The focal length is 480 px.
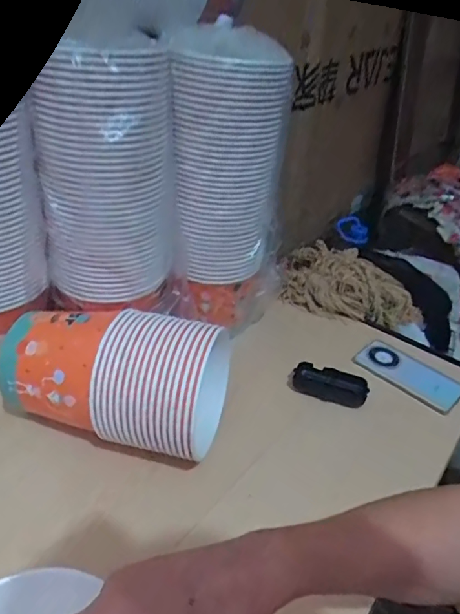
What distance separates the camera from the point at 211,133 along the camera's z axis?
0.601 metres

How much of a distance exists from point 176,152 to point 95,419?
344 mm

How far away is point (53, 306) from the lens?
0.679m

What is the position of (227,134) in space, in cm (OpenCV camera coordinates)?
(-0.4, -21.6, 60.2)

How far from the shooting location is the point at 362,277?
3.058 feet

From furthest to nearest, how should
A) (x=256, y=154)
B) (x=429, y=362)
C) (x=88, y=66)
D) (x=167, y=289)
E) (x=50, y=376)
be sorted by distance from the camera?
(x=429, y=362) → (x=167, y=289) → (x=256, y=154) → (x=50, y=376) → (x=88, y=66)

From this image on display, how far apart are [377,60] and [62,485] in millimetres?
1319

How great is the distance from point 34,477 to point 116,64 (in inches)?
18.61

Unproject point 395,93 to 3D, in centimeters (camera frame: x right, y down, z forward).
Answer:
(47.3, -61.2, 137.6)

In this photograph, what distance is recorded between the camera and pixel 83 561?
0.513m

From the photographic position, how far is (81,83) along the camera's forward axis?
19.48 inches

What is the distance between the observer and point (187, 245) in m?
0.678

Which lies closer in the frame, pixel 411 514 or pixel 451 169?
pixel 411 514

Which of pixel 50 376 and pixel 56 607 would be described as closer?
pixel 56 607

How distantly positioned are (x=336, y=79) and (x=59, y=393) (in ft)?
3.745

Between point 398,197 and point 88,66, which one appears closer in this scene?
point 88,66

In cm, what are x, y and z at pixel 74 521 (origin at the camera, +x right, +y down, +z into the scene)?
(-17.2, 23.8, 53.2)

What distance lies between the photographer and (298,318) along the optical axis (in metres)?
0.897

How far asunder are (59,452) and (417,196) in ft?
4.533

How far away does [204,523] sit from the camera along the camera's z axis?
1.858 ft

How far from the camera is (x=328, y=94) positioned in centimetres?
134.8

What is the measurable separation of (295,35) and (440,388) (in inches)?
34.21

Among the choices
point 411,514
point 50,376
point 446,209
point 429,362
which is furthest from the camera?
point 446,209
